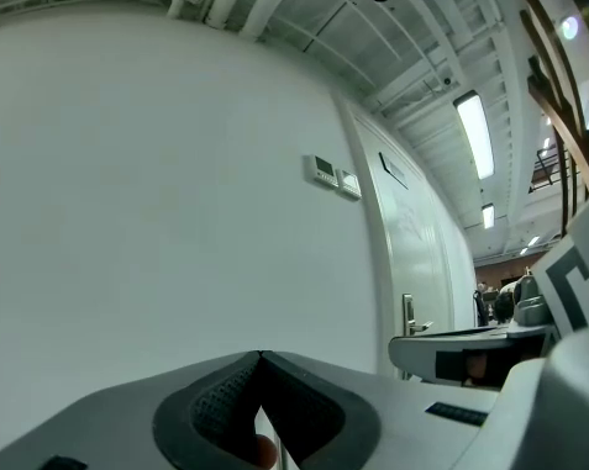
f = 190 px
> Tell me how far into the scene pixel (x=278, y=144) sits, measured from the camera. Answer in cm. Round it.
50
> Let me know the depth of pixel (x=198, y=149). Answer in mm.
346
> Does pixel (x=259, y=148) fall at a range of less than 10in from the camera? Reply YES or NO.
NO
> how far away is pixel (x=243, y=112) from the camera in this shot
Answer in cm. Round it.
47
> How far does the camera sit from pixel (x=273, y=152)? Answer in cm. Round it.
48
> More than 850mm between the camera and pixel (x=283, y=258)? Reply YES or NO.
NO
